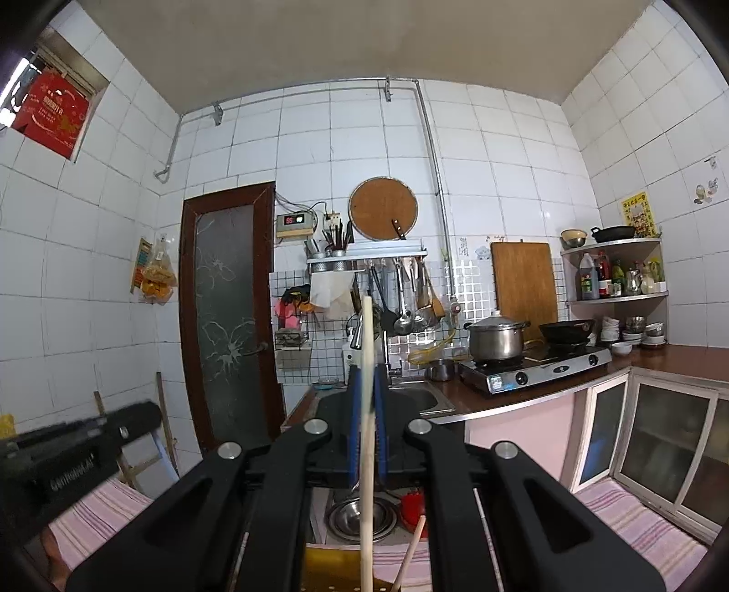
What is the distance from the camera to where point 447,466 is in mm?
59

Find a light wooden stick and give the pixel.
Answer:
[367, 410]

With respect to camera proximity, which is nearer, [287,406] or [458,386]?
[458,386]

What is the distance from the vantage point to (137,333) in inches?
49.40

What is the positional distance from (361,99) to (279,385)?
71.82 inches

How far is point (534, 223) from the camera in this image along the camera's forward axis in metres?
1.458

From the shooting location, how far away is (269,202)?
1452 millimetres

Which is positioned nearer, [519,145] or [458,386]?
[458,386]

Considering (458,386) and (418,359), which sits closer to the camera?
(458,386)

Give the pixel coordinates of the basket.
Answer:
(328, 565)

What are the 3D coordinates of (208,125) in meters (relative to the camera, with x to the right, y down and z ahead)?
(-1.118, -1.242, 1.482)

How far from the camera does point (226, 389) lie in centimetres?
142.6

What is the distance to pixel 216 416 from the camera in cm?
142.0

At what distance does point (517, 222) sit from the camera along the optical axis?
1.457 meters

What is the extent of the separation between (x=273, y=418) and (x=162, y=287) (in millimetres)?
1022

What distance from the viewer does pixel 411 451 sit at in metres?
0.070

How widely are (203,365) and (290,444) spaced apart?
5.540 feet

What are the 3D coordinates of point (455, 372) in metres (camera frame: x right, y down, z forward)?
(0.440, 0.355, 1.287)

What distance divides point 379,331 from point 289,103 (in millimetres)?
1578
